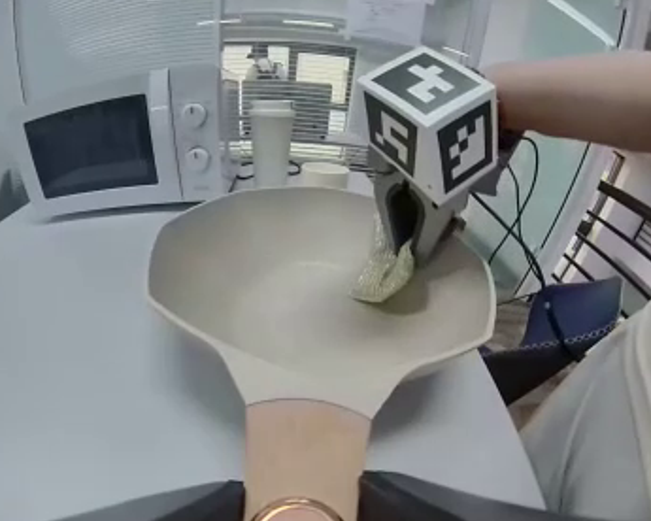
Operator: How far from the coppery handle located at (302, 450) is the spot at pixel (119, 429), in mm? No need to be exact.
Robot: 165 mm
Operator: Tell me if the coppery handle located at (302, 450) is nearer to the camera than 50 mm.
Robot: No
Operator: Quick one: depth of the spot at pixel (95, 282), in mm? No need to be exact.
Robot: 316 mm
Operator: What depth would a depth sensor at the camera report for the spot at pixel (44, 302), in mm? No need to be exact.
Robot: 270 mm
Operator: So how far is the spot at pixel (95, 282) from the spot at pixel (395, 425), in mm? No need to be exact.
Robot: 402 mm
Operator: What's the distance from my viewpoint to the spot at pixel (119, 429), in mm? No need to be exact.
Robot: 158 mm
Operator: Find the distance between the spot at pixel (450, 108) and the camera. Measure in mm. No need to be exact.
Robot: 164 mm
